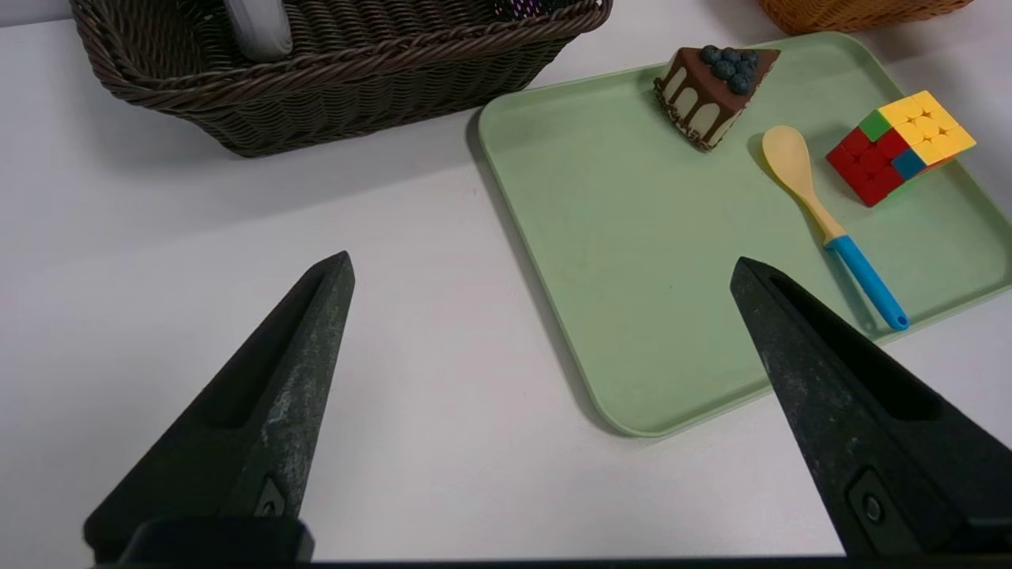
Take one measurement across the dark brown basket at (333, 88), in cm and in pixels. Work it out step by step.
Physical span ≈ 26.4 cm
Edge pixels: (98, 79), (533, 79)
Span in pixels = 533 − 98 = 435 px
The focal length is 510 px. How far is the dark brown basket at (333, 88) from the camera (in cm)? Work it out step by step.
Distance = focal length × physical span ÷ span in pixels = 510 × 26.4 ÷ 435 = 31.0 cm
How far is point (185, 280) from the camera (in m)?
0.314
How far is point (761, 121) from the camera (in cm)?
42.6
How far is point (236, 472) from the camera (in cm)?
6.7
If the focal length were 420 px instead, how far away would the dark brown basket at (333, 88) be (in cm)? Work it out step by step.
Distance = focal length × physical span ÷ span in pixels = 420 × 26.4 ÷ 435 = 25.5 cm
